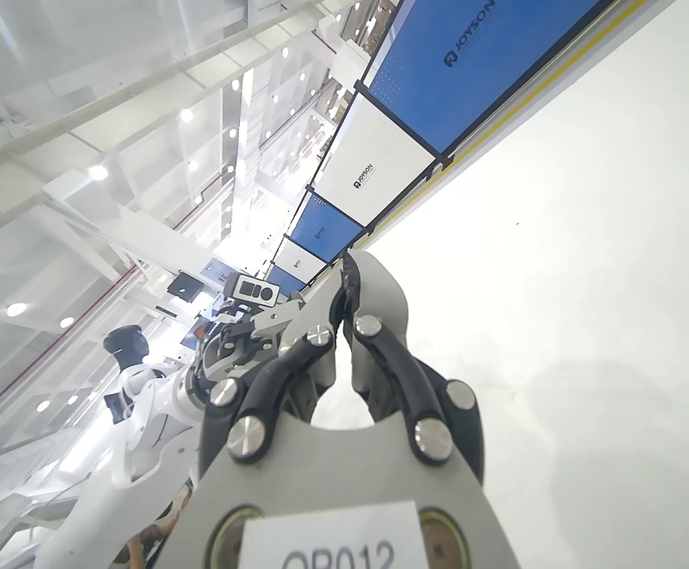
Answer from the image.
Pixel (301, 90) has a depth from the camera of 6.80 metres.
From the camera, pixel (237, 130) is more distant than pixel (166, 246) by 1.46 metres.
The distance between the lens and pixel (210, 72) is 5.07 metres.
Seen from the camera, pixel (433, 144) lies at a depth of 2.26 metres.
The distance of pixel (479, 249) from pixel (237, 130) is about 7.87 metres.
